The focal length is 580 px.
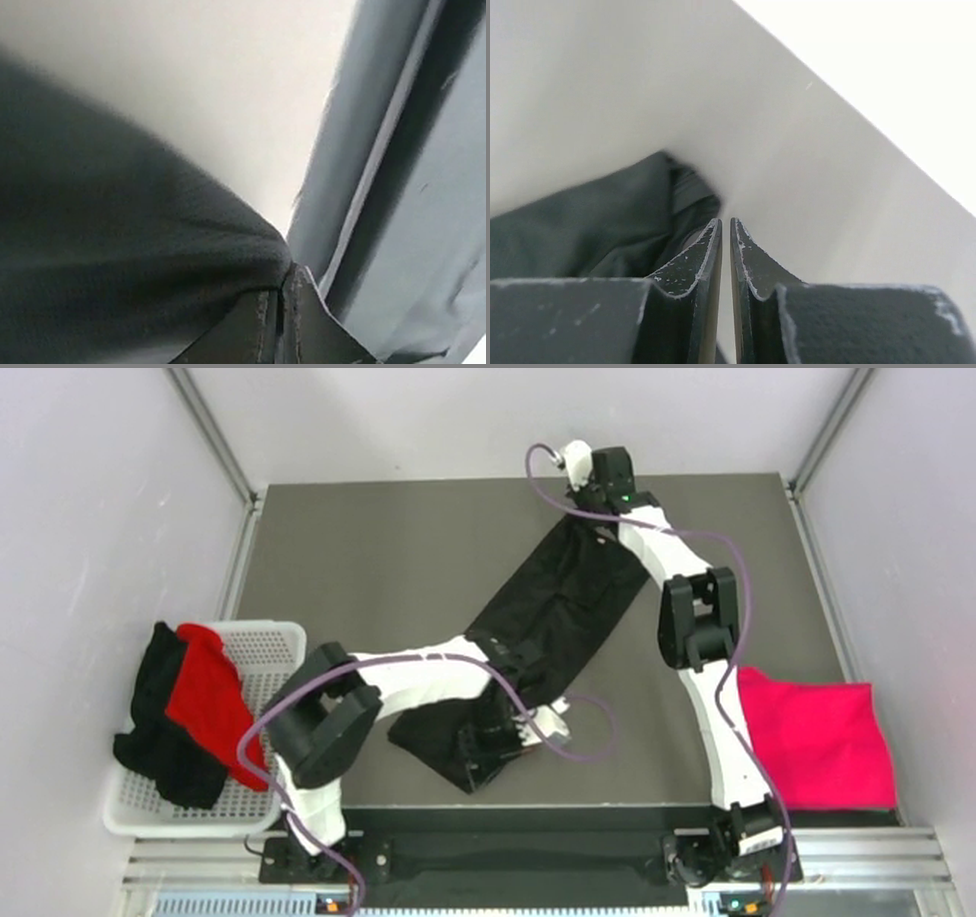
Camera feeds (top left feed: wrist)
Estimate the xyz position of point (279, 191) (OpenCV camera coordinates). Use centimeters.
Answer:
(1.1, 0.3, 17.2)

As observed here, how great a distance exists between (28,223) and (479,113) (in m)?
0.137

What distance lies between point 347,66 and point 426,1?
0.088ft

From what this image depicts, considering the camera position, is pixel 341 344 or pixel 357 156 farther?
pixel 357 156

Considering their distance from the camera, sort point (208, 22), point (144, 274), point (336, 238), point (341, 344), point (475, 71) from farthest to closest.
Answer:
point (336, 238) > point (475, 71) > point (144, 274) > point (208, 22) > point (341, 344)

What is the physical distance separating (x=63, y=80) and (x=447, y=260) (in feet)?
0.603

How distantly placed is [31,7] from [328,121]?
0.084 meters

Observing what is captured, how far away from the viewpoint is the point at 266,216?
0.176m

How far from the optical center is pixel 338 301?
0.785ft

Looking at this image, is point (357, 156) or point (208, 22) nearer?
point (208, 22)

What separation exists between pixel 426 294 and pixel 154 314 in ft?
0.497

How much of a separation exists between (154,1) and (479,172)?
0.456ft

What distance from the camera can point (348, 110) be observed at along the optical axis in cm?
16.3

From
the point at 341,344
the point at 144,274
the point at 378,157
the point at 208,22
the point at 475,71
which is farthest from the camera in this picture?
the point at 378,157

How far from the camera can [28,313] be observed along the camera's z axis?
14.0 cm

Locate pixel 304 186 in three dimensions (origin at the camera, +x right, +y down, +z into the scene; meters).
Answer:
(0.019, 0.002, 0.177)

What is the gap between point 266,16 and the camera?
0.129 metres

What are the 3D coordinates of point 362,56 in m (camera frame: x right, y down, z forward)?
(0.031, -0.033, 0.150)

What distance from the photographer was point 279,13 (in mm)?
130

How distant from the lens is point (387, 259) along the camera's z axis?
0.221m

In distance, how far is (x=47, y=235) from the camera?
0.435 ft

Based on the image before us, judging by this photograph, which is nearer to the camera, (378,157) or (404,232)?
(378,157)

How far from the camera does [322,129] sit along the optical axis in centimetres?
16.2
